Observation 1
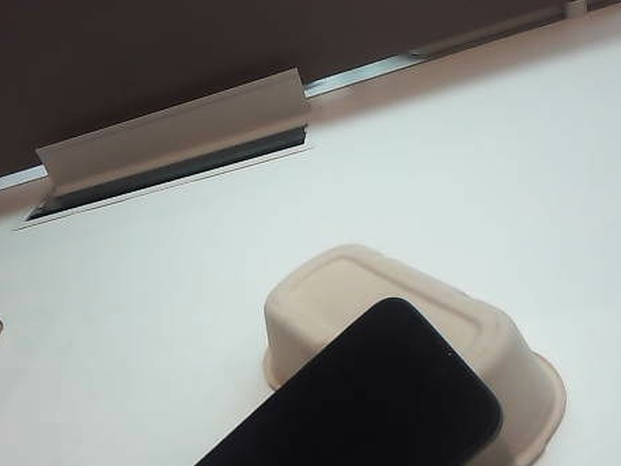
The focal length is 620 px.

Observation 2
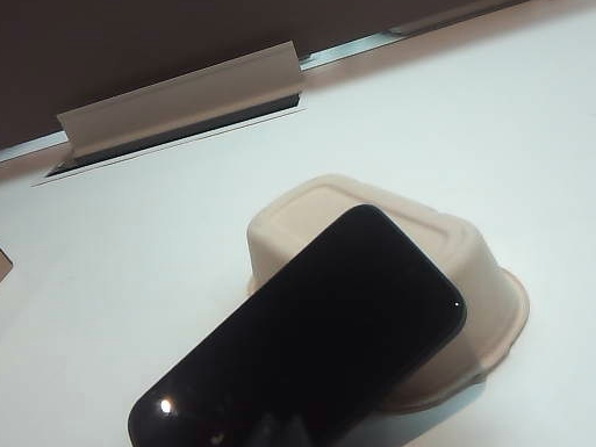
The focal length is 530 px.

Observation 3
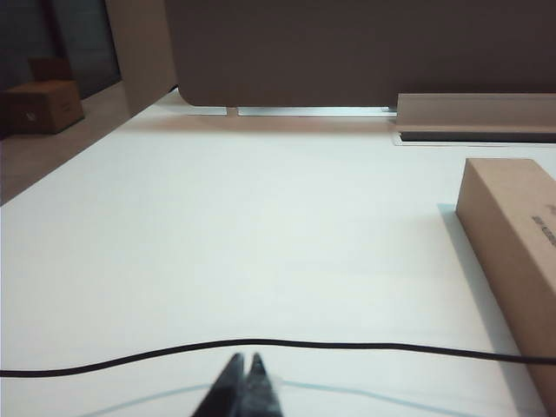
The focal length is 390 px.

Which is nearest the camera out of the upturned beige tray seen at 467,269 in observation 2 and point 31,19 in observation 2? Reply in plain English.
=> Of the two, the upturned beige tray seen at 467,269 in observation 2 and point 31,19 in observation 2, the one nearest the camera is the upturned beige tray seen at 467,269 in observation 2.
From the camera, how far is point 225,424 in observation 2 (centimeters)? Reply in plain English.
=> Relative to the camera, point 225,424 in observation 2 sits at a depth of 23.6 cm.
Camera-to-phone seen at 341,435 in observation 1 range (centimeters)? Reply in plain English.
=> Relative to the camera, the phone seen at 341,435 in observation 1 sits at a depth of 27.1 cm.
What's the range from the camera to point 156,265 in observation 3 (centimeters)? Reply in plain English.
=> The camera is separated from point 156,265 in observation 3 by 37.9 cm.
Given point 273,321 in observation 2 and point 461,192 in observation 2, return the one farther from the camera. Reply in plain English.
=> Comparing how far point 273,321 in observation 2 and point 461,192 in observation 2 are from the camera, the farther is point 461,192 in observation 2.
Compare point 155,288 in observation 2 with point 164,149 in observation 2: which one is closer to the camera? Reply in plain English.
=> Of the two, point 155,288 in observation 2 and point 164,149 in observation 2, the one nearest the camera is point 155,288 in observation 2.
